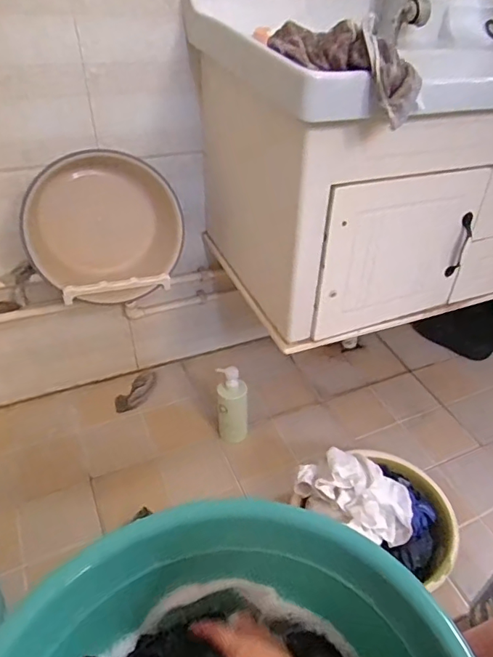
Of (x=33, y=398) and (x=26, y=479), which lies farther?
(x=33, y=398)

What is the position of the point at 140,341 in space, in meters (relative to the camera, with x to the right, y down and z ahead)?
(-0.286, 0.042, 1.412)

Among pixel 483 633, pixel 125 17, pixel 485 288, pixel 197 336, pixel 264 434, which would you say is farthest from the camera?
pixel 197 336

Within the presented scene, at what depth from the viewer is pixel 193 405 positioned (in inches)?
51.44

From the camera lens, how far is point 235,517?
50.8 centimetres

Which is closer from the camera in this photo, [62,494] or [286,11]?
[286,11]

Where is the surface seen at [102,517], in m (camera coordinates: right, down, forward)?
(-0.310, 0.413, 1.100)

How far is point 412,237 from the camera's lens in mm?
901

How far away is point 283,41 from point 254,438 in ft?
2.948

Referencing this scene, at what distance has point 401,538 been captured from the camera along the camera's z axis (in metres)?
0.857

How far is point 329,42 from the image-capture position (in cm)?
66.8

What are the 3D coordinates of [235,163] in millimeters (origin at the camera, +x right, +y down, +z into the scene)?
(-16, -296, 934)

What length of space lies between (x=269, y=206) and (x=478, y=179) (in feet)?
1.205

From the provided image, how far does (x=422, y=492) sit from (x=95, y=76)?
101.6 centimetres

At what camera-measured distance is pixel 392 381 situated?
4.776ft

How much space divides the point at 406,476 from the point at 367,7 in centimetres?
95.9

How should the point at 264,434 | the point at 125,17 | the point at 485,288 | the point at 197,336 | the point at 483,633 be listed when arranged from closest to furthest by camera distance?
the point at 483,633, the point at 125,17, the point at 485,288, the point at 264,434, the point at 197,336

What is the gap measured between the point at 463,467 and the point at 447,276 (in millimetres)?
483

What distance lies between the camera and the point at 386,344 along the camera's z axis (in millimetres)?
1518

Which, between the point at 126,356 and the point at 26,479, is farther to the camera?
the point at 126,356

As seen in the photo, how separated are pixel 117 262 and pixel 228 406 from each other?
40.4 cm

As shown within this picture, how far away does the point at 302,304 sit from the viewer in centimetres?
88.2

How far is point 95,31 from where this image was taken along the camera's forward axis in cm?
93.9
